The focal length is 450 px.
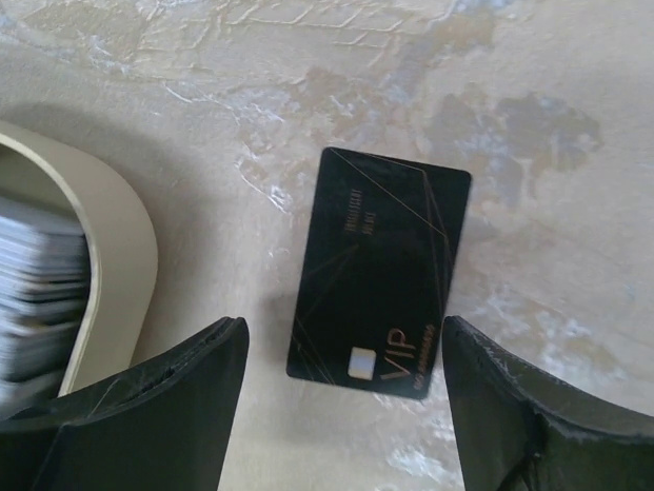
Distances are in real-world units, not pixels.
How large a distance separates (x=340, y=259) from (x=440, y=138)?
5.5 cm

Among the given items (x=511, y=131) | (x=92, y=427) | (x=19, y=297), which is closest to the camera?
(x=92, y=427)

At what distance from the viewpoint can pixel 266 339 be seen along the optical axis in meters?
0.168

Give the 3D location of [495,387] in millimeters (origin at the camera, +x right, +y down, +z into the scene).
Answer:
(34, 28, 87)

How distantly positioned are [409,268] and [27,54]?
15.4 cm

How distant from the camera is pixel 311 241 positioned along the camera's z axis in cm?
16.3

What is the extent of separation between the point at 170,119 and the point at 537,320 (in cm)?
14.9

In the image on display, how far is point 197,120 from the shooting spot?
16.4cm

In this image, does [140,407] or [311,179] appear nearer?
[140,407]

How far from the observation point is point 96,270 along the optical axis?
0.410 ft

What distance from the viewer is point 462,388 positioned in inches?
4.53

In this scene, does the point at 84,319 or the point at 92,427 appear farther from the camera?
the point at 84,319

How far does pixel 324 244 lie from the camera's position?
0.532 ft

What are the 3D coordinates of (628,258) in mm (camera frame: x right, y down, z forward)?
(107, 5, 150)

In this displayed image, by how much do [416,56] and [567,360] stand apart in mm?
121

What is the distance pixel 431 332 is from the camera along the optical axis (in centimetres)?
16.1

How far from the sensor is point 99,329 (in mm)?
132

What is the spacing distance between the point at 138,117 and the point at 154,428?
0.389ft

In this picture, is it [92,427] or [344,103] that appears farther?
[344,103]

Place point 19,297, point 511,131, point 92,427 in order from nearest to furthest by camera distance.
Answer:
point 92,427, point 19,297, point 511,131

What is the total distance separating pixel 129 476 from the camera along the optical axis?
2.97 inches

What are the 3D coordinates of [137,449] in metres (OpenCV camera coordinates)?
(-0.032, 0.034, 0.078)

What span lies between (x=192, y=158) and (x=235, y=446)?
0.354 ft
